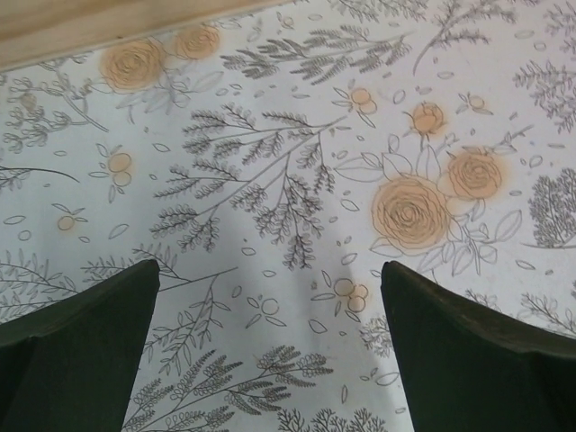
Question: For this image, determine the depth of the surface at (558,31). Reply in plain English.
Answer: I'd estimate 23.0 cm.

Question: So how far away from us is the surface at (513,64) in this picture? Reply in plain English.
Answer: Looks like 22.3 cm.

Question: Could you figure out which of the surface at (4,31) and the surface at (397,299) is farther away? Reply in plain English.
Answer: I'd go with the surface at (4,31).

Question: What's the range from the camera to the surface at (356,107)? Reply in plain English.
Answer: About 21.7 cm from the camera.

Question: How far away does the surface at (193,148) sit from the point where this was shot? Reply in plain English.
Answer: Depth: 21.1 cm.

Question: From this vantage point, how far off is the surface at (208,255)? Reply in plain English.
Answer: The surface at (208,255) sits about 19.3 cm away.

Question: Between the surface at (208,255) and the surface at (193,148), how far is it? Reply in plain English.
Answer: My estimate is 6.0 cm.

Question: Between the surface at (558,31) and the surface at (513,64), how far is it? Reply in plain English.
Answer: The distance is about 3.7 cm.

